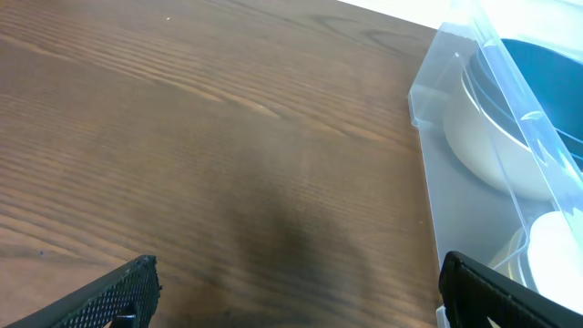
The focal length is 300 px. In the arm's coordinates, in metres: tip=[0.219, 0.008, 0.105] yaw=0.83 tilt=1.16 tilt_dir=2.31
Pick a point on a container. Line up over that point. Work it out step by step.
Container: pixel (437, 182)
Where the gripper would land: below the image
Gap right in the image ≈ 0.173 m
Gap up in the image ≈ 0.141 m
Image right, in the arm's axes = (cos(yaw), sin(yaw)) = (cos(0.83), sin(0.83)) = (0.675, 0.738)
Image up, in the arm's axes = (-sin(yaw), cos(yaw)) = (-0.738, 0.675)
Move = gap right × image right + gap up × image up = 0.173 × (0.675, 0.738) + 0.141 × (-0.738, 0.675) = (0.013, 0.223) m
New position = tip + move = (0.219, 0.008) + (0.013, 0.223) = (0.232, 0.231) m
Distance to move = √(0.013² + 0.223²) = 0.223 m
Lined up to begin with (within 0.02 m)? 0.223 ≥ 0.02, so no
